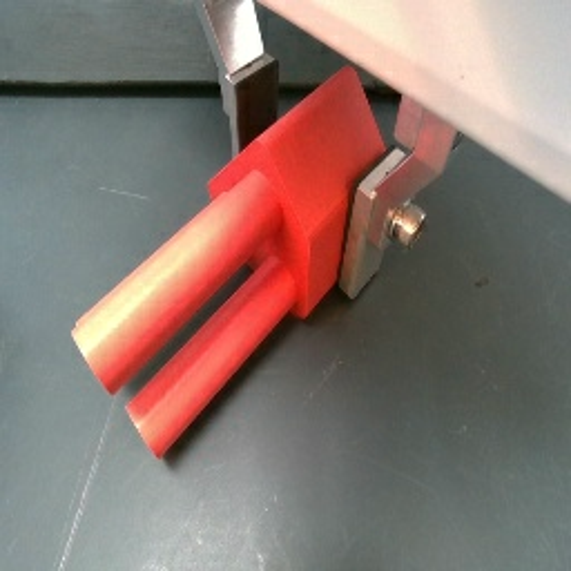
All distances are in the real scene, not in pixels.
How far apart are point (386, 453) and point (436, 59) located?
0.277ft

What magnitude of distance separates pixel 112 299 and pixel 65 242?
0.085m

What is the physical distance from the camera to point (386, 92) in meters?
0.200

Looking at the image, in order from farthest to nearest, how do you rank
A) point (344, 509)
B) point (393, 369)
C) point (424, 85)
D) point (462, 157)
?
point (462, 157) > point (393, 369) > point (344, 509) > point (424, 85)

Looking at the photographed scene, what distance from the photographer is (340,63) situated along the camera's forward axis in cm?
19.7

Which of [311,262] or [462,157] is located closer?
[311,262]

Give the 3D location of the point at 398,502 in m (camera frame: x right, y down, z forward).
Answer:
(0.035, 0.048, 0.102)

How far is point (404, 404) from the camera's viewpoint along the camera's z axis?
0.116 metres

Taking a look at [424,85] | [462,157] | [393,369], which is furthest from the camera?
[462,157]

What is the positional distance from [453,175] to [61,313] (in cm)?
18.4

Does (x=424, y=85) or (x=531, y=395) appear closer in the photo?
(x=424, y=85)

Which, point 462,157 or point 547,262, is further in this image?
point 462,157

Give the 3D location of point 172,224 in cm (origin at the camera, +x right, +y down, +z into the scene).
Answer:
(-5.0, -2.2, 16.4)

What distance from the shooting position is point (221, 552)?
0.099m

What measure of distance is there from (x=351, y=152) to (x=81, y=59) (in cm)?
19.2

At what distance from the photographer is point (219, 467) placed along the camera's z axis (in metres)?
0.110

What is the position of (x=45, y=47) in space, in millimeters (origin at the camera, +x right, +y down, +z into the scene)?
(-148, -114, 219)

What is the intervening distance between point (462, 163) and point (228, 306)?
0.427ft

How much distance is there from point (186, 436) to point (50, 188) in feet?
0.444

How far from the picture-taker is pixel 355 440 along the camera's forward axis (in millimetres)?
112

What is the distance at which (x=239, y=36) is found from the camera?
138mm

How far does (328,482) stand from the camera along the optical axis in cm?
10.6

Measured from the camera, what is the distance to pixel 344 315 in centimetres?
13.5
